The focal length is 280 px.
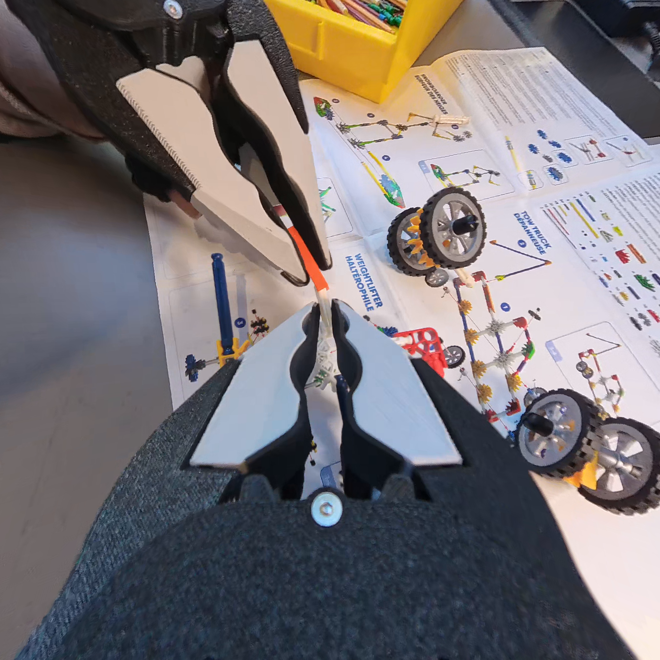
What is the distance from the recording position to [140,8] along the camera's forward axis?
0.319 feet

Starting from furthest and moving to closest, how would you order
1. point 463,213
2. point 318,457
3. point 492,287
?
point 492,287, point 463,213, point 318,457

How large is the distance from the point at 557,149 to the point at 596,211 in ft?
0.23

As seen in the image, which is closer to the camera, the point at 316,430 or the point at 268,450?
the point at 268,450

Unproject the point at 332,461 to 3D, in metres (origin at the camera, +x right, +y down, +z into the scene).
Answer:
(0.002, 0.070, 0.148)

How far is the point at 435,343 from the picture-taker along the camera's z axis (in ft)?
0.58

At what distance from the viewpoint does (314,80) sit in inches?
10.40

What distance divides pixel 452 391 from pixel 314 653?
0.06 metres

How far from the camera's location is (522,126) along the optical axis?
0.26 meters

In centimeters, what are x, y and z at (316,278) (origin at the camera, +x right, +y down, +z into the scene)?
(-0.7, -2.7, 14.4)

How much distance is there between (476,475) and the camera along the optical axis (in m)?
0.06

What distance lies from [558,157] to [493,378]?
22.2cm

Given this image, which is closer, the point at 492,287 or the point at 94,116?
the point at 94,116

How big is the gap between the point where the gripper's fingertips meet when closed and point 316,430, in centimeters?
7.1

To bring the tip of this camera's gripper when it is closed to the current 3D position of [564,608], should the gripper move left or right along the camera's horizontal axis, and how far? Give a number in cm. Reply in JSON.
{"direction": "right", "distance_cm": 3.4}

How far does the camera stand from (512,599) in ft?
0.14

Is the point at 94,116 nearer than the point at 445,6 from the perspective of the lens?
Yes

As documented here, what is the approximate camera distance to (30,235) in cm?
18.5

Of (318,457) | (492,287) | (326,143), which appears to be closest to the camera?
(318,457)

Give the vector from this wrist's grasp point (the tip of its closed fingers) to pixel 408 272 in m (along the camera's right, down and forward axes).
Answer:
(0.053, -0.025, 0.035)

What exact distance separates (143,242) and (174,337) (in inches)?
2.97

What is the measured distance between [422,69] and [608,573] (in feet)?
1.36

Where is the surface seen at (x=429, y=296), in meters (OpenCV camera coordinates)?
(0.067, -0.023, 0.188)

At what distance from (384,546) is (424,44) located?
0.41 metres

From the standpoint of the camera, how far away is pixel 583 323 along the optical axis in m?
0.19

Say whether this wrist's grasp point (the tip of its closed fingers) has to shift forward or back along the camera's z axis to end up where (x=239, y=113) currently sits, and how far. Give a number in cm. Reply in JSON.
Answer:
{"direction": "back", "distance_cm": 2.9}

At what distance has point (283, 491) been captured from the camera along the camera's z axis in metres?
0.14
